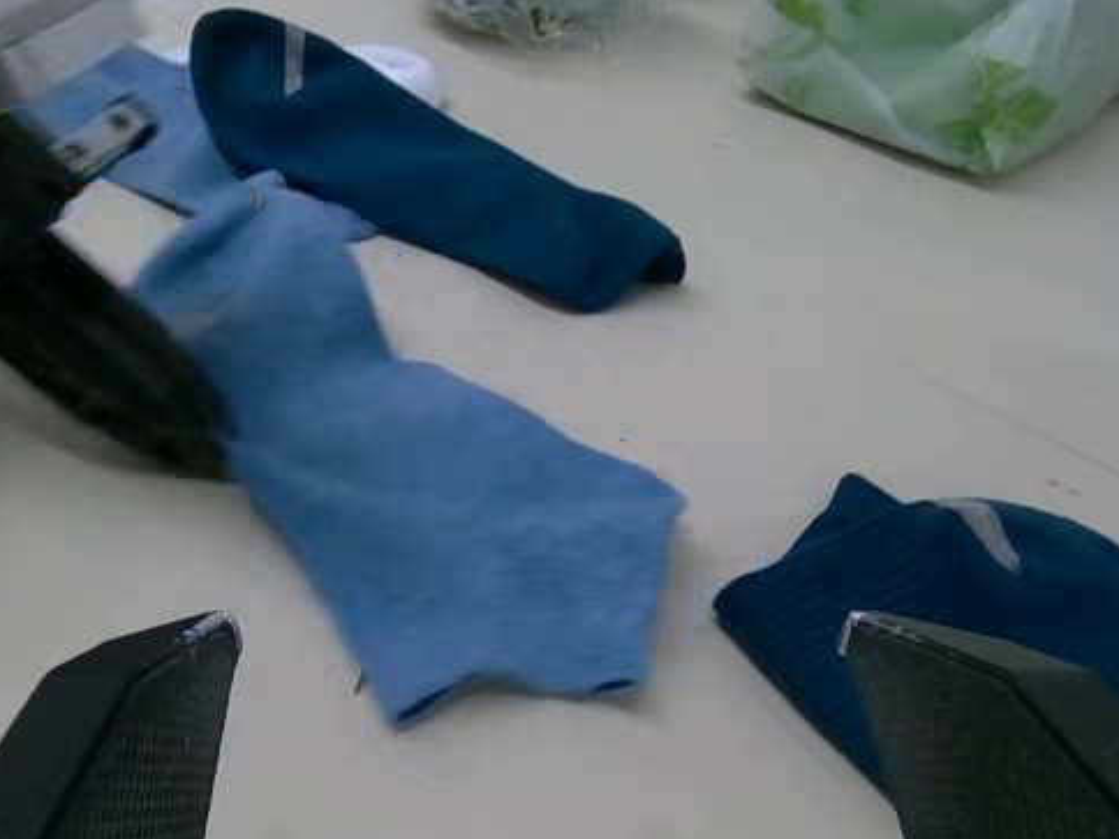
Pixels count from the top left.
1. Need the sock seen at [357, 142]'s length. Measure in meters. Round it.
I make the sock seen at [357, 142] about 0.21 m.
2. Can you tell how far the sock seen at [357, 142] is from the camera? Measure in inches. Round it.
14 in from the camera.
